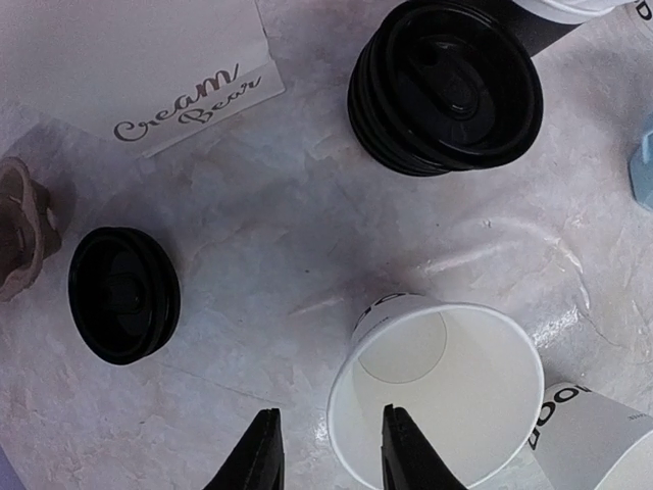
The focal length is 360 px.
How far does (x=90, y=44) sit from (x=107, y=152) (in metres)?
0.15

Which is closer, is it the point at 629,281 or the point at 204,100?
the point at 204,100

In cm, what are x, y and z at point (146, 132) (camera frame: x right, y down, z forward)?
(-11.0, -6.9, 19.3)

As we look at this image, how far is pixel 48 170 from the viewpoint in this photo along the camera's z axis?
24.0 cm

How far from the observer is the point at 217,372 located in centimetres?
23.7

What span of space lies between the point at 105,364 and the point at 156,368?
51 millimetres

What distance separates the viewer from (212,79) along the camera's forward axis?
0.558 feet

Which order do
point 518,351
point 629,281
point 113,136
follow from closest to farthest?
1. point 518,351
2. point 113,136
3. point 629,281

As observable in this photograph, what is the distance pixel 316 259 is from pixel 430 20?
0.16 metres

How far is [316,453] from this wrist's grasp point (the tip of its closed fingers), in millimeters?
176

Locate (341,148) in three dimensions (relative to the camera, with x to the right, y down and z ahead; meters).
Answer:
(0.009, -0.063, 0.230)

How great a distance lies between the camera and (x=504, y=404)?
0.441ft

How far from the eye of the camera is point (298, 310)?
0.767 ft

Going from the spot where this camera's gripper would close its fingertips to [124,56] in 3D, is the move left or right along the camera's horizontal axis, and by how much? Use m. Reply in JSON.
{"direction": "left", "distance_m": 0.087}

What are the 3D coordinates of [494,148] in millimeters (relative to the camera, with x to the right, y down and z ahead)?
(75, -43, 146)

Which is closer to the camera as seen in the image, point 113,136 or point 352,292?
point 113,136

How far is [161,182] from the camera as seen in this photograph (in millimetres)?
236

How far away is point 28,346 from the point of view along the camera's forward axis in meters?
0.25

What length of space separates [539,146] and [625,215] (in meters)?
0.10

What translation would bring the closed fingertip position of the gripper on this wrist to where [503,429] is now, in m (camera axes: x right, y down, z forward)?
(0.075, 0.028, 0.035)

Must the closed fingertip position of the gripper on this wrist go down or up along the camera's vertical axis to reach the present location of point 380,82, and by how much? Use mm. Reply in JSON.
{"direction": "up", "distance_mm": 119}

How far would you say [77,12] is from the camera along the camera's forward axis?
84 millimetres

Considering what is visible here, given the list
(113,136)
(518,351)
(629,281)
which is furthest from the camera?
(629,281)

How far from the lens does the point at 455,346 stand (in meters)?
0.20

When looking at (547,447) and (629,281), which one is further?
(629,281)

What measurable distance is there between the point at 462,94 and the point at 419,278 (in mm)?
119

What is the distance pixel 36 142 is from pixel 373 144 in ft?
0.96
